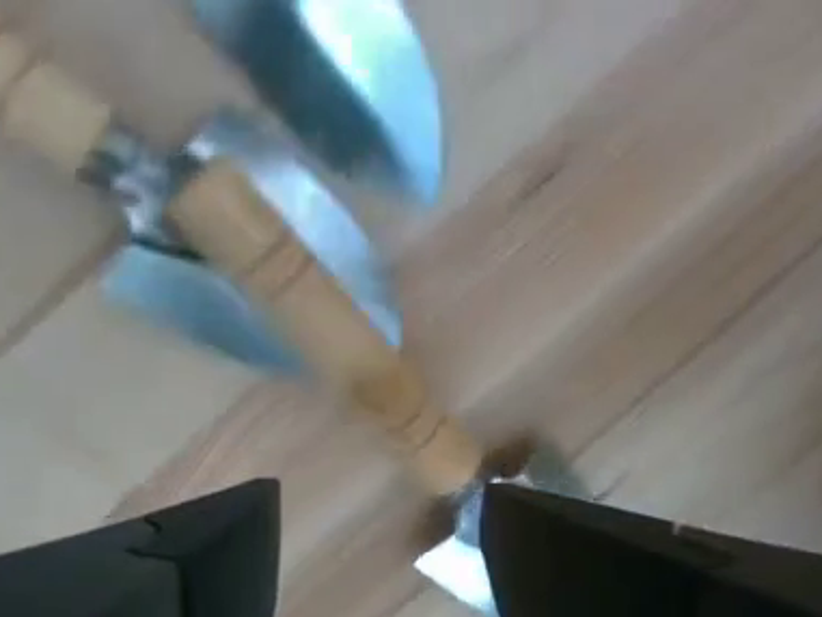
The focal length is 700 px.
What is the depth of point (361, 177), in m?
0.157
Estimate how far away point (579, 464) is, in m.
0.196
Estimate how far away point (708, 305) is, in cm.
18.9
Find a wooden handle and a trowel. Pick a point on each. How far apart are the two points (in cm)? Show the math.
Wooden handle: at (227, 223), depth ≈ 13.9 cm
Trowel: at (247, 266), depth ≈ 14.2 cm
Offset across the image ≈ 0.9 cm
Depth offset = 14.2 - 13.9 = 0.3 cm
Total distance = sqrt(offset across the image^2 + depth offset^2) = sqrt(0.9^2 + 0.3^2) = 0.9 cm
